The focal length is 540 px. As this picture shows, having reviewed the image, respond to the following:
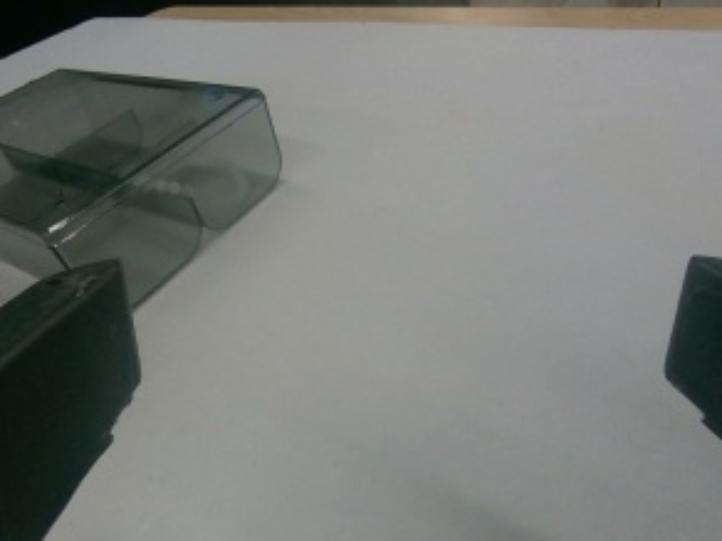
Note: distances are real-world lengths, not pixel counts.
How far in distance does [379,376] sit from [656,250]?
0.113m

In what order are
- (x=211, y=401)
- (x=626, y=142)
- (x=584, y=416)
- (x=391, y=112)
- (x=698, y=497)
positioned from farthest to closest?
(x=391, y=112) > (x=626, y=142) > (x=211, y=401) > (x=584, y=416) > (x=698, y=497)

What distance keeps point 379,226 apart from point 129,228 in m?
0.105

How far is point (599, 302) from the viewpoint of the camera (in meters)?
0.184

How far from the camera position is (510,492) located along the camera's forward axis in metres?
0.140

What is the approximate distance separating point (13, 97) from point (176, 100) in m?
0.117

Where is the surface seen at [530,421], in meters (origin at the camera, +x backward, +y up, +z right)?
(-0.156, -0.044, 0.049)

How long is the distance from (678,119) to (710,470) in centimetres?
18.6

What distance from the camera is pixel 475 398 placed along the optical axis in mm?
165

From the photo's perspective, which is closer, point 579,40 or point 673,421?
point 673,421

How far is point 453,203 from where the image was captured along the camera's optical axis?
244 millimetres

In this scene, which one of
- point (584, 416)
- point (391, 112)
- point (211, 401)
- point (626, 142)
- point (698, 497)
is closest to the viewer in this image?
point (698, 497)

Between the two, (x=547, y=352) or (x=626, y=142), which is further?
(x=626, y=142)

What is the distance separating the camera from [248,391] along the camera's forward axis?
18.4cm

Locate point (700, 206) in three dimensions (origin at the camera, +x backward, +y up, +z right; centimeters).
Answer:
(-21.0, 2.5, 13.4)

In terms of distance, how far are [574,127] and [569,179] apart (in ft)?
0.153

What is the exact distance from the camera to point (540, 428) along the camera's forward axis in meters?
0.153

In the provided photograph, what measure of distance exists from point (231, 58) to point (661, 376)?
42.0 cm

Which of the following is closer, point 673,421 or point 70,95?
point 673,421

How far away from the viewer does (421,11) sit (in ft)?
1.728

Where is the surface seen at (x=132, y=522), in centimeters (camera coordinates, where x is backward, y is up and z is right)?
(-15.5, -7.4, -6.7)

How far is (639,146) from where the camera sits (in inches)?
9.80

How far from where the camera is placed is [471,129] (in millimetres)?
292
